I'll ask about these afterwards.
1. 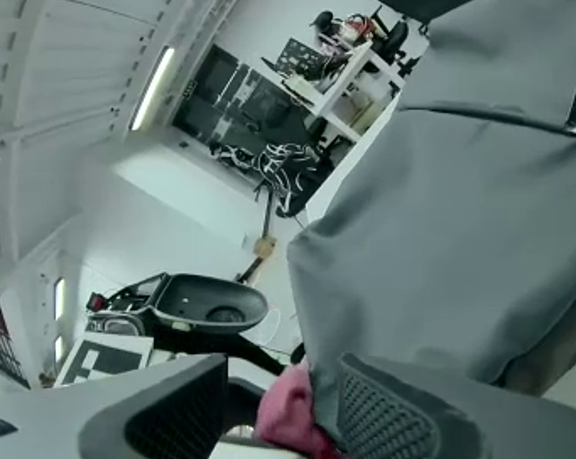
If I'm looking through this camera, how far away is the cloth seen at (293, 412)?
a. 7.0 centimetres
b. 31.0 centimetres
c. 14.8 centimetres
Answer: c
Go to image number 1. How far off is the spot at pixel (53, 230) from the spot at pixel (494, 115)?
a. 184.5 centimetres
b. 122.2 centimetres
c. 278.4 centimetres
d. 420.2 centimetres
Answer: d
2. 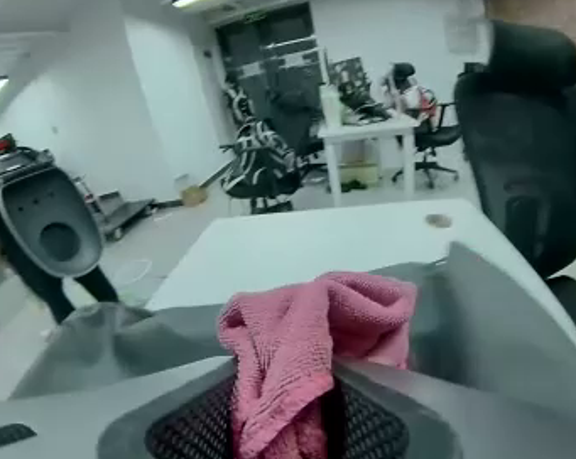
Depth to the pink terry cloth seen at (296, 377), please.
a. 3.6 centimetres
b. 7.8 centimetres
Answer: b
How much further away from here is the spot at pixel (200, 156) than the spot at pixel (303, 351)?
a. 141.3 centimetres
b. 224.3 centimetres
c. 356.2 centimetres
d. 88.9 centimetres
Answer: c
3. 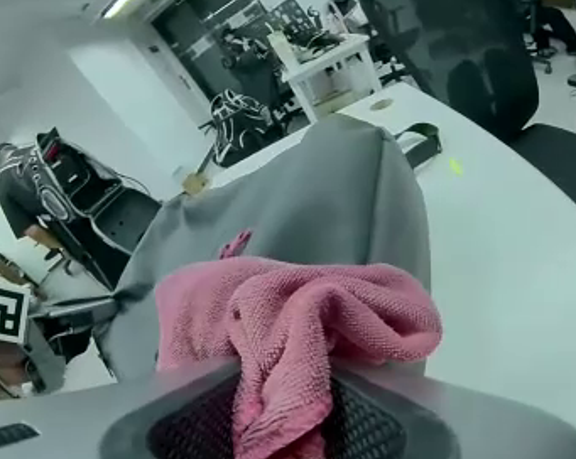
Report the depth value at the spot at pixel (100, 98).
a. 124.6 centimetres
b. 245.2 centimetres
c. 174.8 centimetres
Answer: b
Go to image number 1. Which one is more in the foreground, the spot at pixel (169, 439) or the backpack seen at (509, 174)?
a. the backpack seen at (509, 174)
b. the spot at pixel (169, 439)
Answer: b
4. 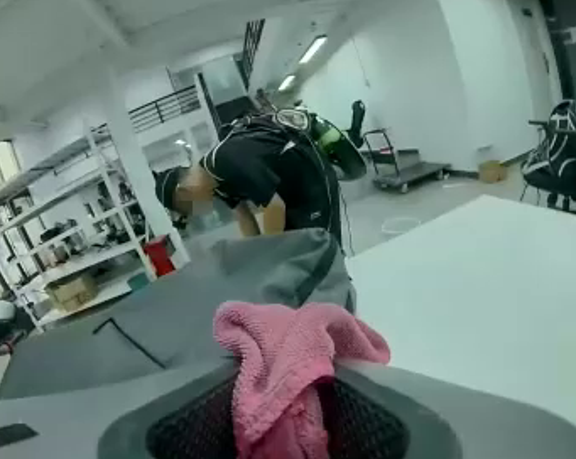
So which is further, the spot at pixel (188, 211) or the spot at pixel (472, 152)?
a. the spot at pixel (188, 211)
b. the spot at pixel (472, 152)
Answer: b
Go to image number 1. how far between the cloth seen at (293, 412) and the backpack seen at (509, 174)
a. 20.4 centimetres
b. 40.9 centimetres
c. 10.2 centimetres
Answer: a
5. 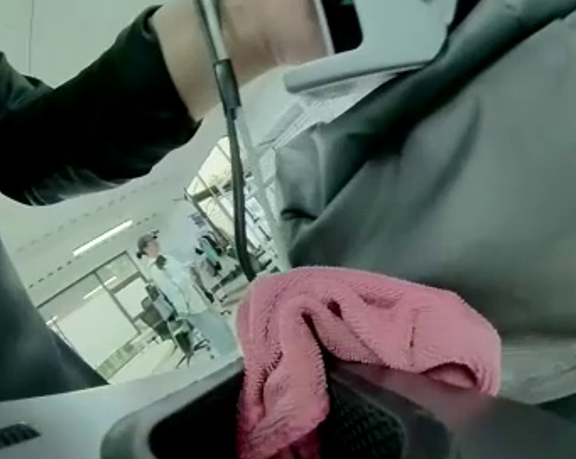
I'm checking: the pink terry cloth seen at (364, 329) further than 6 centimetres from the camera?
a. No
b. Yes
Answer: b
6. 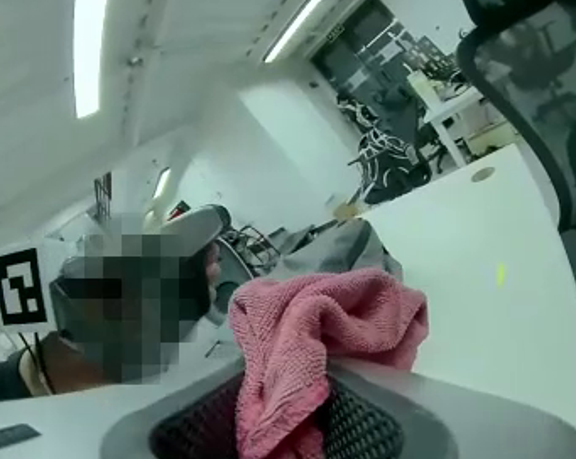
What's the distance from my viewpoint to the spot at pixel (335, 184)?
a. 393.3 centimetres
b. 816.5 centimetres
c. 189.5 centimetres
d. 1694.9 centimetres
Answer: a
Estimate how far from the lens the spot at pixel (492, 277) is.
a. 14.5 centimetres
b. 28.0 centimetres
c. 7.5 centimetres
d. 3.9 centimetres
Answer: b
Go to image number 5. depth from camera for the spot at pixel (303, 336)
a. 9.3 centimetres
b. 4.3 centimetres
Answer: a
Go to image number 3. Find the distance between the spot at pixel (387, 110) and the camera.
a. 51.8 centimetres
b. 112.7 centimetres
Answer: a
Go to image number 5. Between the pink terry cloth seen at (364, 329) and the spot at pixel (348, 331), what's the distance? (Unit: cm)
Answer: 0.6 centimetres
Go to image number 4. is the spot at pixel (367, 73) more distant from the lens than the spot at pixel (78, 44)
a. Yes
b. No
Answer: a
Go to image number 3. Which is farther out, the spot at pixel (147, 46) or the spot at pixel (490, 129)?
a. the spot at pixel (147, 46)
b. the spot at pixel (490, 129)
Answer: a
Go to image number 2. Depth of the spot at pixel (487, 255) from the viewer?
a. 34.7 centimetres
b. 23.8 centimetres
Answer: a
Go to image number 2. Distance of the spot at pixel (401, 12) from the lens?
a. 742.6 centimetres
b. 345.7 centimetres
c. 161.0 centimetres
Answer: b
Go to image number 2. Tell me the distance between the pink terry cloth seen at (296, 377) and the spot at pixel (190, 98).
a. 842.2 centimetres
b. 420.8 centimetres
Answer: b
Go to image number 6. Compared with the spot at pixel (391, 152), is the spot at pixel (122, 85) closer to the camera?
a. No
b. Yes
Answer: a
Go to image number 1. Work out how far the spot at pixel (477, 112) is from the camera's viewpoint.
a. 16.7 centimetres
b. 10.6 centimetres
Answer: a
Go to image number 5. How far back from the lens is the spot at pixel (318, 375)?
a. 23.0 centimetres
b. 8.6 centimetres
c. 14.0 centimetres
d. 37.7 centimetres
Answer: b
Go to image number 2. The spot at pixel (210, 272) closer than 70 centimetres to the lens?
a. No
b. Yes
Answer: b
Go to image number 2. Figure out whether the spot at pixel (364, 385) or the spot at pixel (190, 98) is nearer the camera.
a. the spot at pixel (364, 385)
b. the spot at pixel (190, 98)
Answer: a
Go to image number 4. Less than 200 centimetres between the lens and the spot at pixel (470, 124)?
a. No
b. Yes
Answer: a
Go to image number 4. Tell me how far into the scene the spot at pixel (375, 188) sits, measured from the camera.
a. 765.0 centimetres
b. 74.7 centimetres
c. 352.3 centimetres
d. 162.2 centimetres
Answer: c
